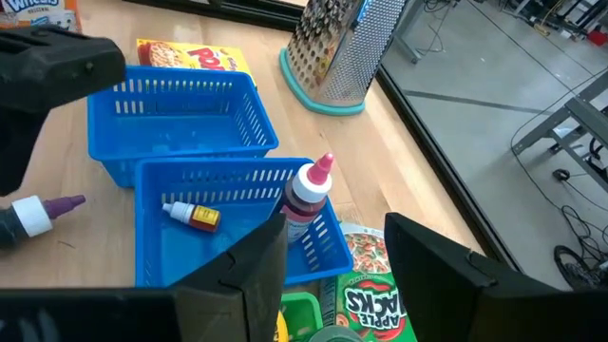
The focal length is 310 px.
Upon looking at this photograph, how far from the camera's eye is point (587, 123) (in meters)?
1.983

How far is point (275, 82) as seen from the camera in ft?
1.475

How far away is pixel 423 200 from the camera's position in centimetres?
39.9

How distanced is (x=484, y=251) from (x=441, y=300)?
374 mm

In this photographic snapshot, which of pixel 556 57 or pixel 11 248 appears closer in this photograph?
pixel 11 248

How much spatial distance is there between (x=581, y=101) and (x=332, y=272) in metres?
2.633

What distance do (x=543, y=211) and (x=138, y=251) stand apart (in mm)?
2500

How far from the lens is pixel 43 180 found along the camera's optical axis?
25.1 centimetres

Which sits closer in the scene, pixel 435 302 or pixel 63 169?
pixel 435 302

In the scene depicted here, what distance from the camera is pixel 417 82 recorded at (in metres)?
2.564

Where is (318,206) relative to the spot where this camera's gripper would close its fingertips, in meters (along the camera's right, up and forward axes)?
(-0.001, -0.007, 0.120)

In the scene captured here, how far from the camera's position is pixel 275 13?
0.545 m

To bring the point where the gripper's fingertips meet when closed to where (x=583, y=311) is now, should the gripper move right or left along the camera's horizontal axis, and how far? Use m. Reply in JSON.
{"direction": "right", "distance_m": 0.024}

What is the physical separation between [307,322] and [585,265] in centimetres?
237.0

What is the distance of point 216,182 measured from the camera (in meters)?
0.270

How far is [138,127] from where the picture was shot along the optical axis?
1.028ft

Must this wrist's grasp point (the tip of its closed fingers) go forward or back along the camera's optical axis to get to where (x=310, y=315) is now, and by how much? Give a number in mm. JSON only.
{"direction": "forward", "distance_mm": 96}

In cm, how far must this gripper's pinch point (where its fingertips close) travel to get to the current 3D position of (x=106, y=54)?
13.0

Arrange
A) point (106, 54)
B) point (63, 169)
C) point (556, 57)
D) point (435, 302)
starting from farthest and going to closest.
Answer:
point (556, 57)
point (63, 169)
point (106, 54)
point (435, 302)

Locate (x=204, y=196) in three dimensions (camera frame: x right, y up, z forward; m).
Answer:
(-0.092, -0.021, 0.277)

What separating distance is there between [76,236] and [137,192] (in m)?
0.072

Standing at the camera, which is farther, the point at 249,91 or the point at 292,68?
the point at 292,68

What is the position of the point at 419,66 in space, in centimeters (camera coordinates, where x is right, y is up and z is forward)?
(102.7, 95.7, 276.5)

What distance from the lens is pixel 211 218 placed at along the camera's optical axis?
259 mm

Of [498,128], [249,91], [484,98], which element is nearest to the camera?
[249,91]

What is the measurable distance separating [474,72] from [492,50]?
3.218 feet

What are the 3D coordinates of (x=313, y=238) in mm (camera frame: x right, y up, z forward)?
(6, -60, 276)
